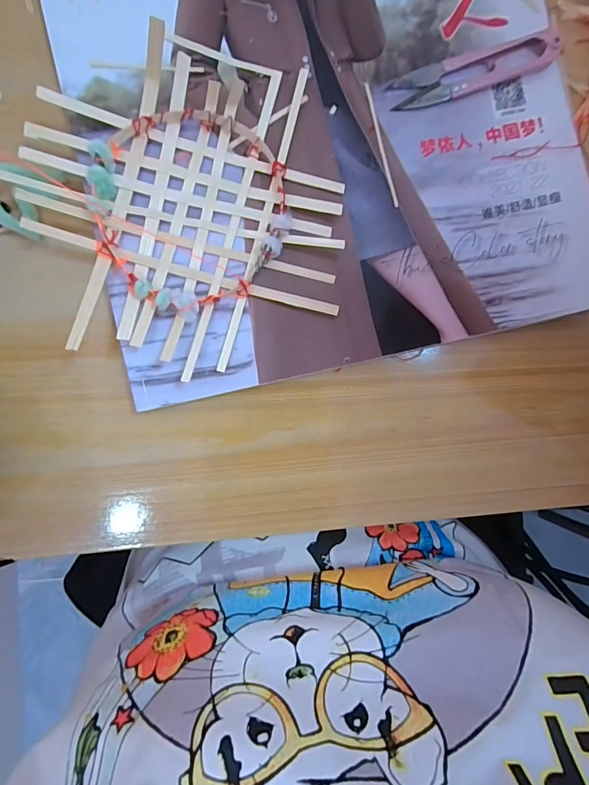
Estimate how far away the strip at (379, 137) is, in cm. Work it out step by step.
Edges: (365, 82), (397, 208)
True size ≈ 7.6 cm
Size in the image = √((397 − 365)² + (208 − 82)²) = 130 px
Focal length ≈ 410 px
Depth = focal length × true size ÷ size in the image = 410 × 7.6 ÷ 130 = 24.0 cm
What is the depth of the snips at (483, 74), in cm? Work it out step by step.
Edges: (387, 92), (557, 34)
True size ≈ 10.4 cm
Size in the image = √((557 − 387)² + (92 − 34)²) = 180 px
Depth = focal length × true size ÷ size in the image = 410 × 10.4 ÷ 180 = 23.7 cm
